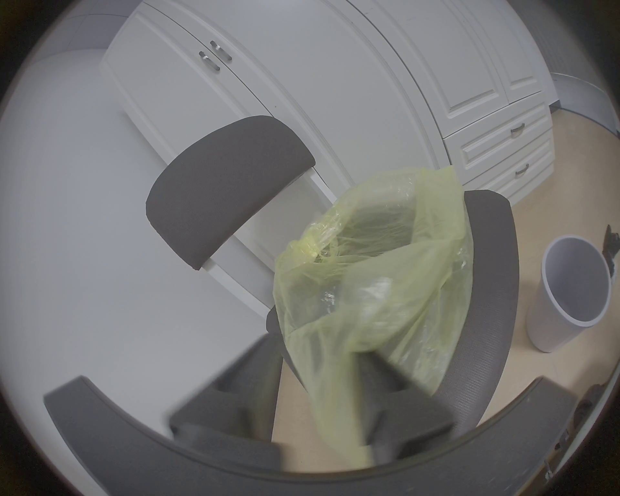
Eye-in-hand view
Prompt: camera to the point at <176, 230> distance pls
Roughly is fine. Write numbers in words.
Response: twenty-five centimetres

Prompt: Depth of the point at <270, 98> from the viewer? Roughly is fine. Write numbers in words.
Response: thirty-six centimetres

Prompt: Determine whether the point at <211, 149> is positioned farther from the camera than the point at <300, 164>.
Response: nope

Prompt: Tell me: the point at <211, 213> or the point at <314, 210>, which is nearer the camera?
Response: the point at <211, 213>

